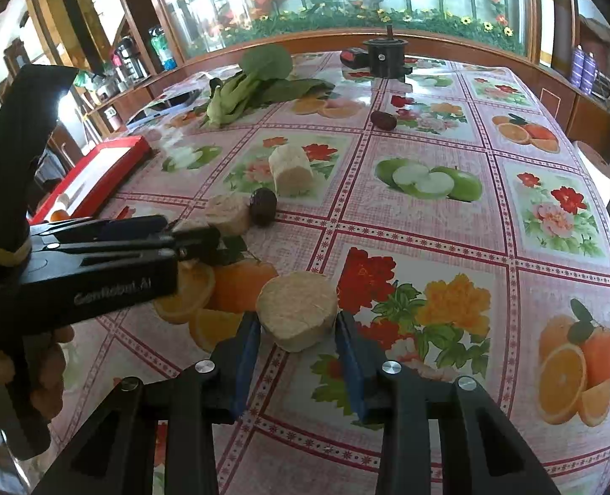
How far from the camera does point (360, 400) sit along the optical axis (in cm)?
6.8

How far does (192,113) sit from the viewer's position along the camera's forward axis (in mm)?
354

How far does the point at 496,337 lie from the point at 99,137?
8.213ft

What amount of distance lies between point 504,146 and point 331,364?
24.5 centimetres

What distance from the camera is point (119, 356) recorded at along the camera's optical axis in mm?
131

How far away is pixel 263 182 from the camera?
202mm

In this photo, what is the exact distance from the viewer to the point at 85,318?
0.064m

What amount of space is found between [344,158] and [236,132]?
0.449 ft

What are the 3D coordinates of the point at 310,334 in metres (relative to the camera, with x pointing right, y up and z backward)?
(0.003, -0.037, -0.107)

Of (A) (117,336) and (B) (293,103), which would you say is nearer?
(A) (117,336)

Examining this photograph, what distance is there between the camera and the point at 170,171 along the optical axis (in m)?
0.247

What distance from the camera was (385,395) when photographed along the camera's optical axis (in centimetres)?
6.7

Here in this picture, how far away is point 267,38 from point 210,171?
1.144m

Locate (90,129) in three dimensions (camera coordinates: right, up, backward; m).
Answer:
(-1.751, 0.991, -1.412)

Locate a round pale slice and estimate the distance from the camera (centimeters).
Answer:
(297, 308), 10.9 centimeters

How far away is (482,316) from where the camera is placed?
0.361 feet

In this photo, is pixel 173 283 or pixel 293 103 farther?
pixel 293 103

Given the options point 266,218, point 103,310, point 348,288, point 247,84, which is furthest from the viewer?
point 247,84
